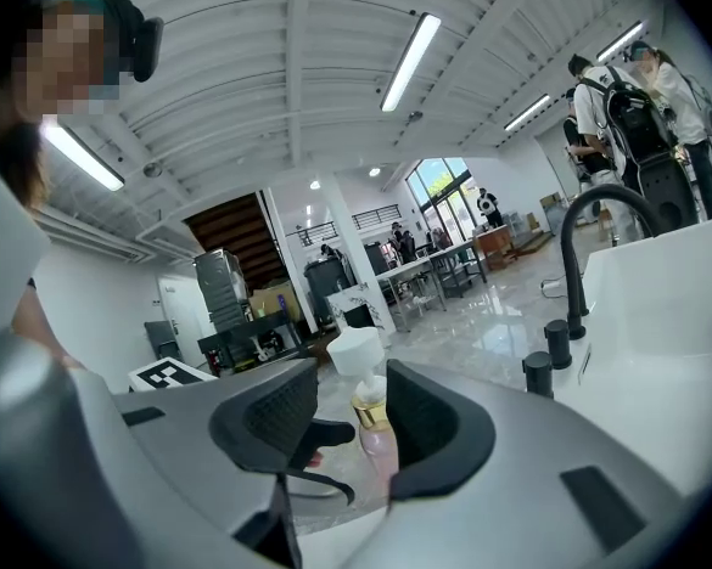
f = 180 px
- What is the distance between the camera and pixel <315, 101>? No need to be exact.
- ~1.4 m
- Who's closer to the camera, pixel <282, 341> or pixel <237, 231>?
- pixel <282, 341>
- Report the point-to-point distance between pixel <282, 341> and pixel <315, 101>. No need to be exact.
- ~3.0 m
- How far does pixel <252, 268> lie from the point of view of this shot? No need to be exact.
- ~3.5 m
